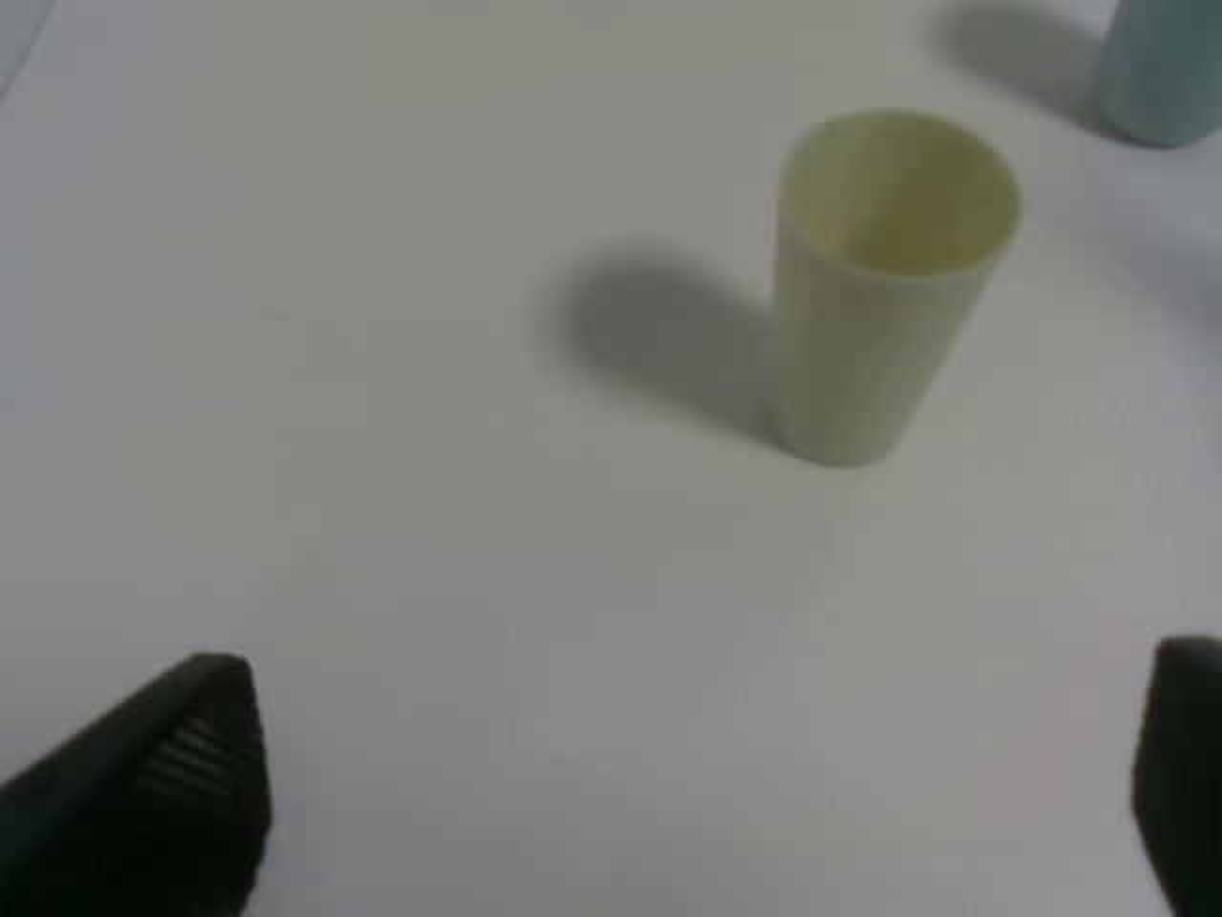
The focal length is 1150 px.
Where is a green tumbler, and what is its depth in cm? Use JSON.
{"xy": [888, 287], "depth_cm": 29.3}
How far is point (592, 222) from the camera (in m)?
0.443
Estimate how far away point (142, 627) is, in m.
0.328
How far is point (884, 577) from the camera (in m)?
0.349
